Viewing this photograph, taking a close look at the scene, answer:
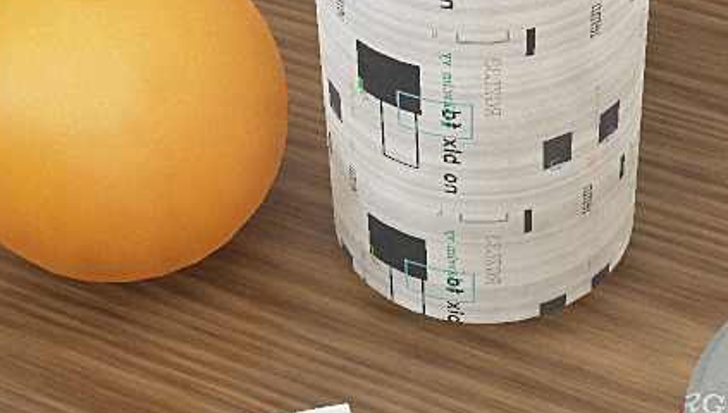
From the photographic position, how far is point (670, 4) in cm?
56.6

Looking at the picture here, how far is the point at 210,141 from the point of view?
18.08 inches

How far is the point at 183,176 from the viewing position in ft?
1.50

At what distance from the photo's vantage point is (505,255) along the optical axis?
0.47 metres

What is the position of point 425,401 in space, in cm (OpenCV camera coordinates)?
(1.4, 4.6, 47.5)

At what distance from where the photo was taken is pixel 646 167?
0.52 metres

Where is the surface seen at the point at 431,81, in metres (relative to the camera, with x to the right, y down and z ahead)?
(0.014, -0.026, 0.428)

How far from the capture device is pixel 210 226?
0.47 meters

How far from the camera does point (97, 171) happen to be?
1.483 feet

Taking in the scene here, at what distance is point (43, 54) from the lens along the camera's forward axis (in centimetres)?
45.4

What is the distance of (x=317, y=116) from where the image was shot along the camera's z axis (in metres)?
0.54
